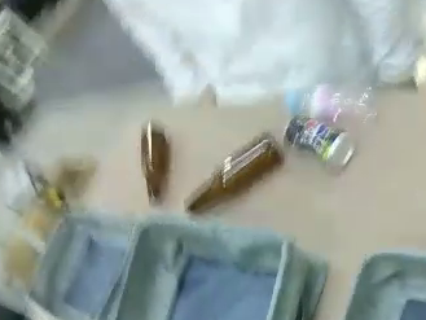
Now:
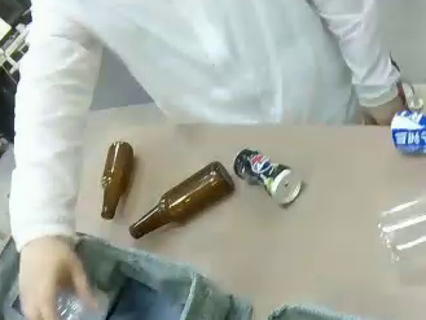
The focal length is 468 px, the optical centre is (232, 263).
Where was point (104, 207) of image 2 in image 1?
[150, 189]
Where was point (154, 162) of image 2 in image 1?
[192, 141]
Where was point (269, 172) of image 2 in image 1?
[326, 136]
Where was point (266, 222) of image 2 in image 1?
[324, 185]
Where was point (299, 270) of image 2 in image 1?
[367, 224]
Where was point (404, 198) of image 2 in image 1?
out of view
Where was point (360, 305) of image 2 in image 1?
out of view
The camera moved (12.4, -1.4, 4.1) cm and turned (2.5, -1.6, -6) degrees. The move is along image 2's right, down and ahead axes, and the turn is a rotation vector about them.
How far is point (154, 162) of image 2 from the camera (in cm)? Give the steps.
Same point in image 1: (192, 141)
Lens distortion: small
Without the rotation = (192, 141) rotated by (-2.5, 1.6, 6) degrees = (217, 160)
Parallax in x = 217 - 154 = 63 px
Pixels from centre = 217 - 232 = -15 px
Depth = (focal length * move right - pixels from centre * move ahead) / parallax = (468 * 12.4 - (-15) * 4.1) / 63 = (5803.2 - (-61.5)) / 63 = 5864.7 / 63 = 93.1 cm
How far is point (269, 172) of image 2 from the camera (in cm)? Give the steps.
Same point in image 1: (326, 136)
Lens distortion: too large to triangulate
Depth: about 64.4 cm
